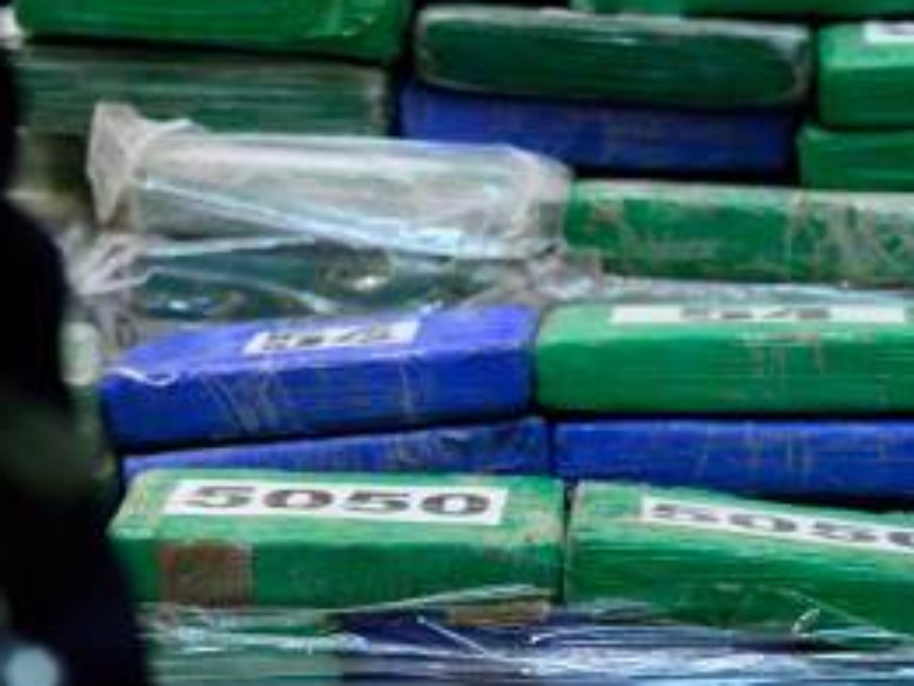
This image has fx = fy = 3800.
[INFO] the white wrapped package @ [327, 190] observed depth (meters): 1.8
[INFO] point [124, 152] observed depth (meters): 1.8
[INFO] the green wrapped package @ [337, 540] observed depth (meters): 1.5
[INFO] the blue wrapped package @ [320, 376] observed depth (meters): 1.7
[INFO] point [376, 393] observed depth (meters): 1.7
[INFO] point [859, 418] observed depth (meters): 1.7
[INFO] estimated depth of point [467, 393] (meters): 1.7
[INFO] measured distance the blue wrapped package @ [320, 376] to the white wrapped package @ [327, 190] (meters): 0.2
